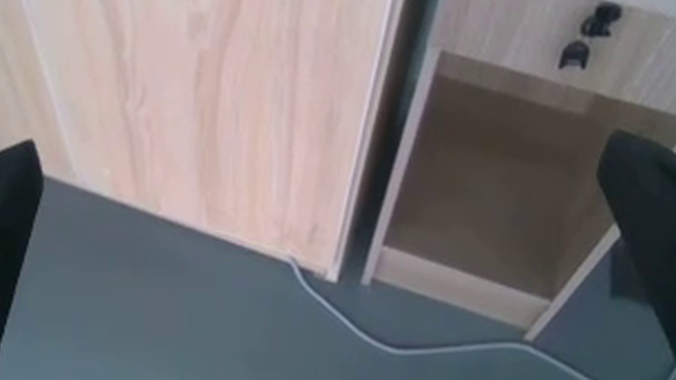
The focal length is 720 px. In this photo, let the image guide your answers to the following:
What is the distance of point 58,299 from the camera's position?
1.109 m

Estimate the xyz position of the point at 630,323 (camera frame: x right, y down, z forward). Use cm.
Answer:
(46.8, 21.7, 124.7)

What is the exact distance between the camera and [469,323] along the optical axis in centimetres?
120.4

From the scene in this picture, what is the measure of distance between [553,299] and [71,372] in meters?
0.712

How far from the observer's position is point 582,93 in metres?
1.255

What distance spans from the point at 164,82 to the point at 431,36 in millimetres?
339

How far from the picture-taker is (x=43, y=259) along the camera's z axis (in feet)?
3.724

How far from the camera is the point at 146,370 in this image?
1.073 metres

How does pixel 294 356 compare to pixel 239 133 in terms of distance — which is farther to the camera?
pixel 294 356

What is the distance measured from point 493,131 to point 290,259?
414 mm

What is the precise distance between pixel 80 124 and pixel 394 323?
0.575 m

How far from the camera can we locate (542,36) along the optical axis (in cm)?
72.3

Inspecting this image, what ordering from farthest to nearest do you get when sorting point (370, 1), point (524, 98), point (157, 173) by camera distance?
point (524, 98), point (157, 173), point (370, 1)

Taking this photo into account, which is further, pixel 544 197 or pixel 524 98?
pixel 524 98

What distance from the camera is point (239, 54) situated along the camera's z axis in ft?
2.707

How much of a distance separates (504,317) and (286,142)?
48.4 cm

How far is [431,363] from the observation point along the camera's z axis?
115.7cm

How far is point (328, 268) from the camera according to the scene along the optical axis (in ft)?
3.684

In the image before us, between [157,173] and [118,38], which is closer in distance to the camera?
[118,38]

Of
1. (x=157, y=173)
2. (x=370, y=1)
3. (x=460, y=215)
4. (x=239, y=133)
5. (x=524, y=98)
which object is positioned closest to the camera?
(x=370, y=1)

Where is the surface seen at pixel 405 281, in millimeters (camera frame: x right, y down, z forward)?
(104, 147, 1178)

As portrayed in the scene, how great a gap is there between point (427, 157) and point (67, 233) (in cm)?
60.7

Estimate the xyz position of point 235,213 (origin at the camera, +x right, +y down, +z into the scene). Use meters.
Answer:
(-0.152, 0.036, 1.064)
